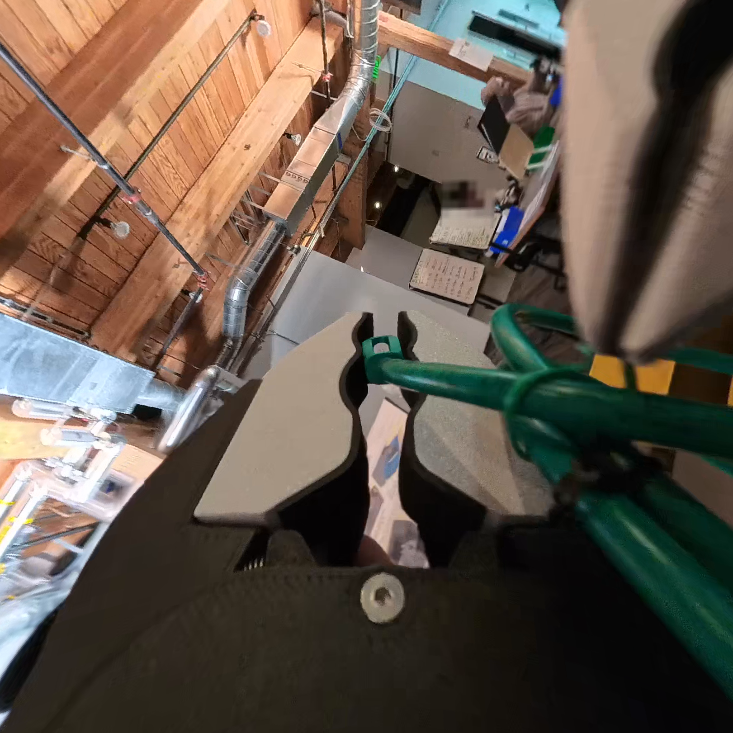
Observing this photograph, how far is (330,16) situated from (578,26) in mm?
5167

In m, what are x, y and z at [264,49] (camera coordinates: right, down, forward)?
(-0.951, -3.015, 3.317)

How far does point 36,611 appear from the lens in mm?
2566

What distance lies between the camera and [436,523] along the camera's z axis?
7.2 centimetres

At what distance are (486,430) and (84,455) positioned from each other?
3238mm

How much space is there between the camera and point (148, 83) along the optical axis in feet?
6.834

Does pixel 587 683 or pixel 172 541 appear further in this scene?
pixel 172 541

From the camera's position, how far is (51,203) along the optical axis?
1.919 m

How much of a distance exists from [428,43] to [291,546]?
16.560ft

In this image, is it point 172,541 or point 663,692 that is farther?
point 172,541

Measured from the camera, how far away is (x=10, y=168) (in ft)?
6.143

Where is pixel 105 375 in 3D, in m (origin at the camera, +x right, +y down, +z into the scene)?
(-1.478, 0.034, 2.169)

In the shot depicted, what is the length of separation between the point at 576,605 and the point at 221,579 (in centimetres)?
5.0

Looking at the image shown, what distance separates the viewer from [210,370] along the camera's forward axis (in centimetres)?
316.4

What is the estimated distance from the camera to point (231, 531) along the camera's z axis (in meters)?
0.064

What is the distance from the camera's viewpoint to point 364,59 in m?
3.714

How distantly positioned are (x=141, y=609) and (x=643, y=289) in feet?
0.255

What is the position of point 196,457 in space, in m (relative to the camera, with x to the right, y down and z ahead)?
(-0.034, 0.018, 0.076)

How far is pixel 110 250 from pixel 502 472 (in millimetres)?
3520

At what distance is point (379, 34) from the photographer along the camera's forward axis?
377.2 centimetres
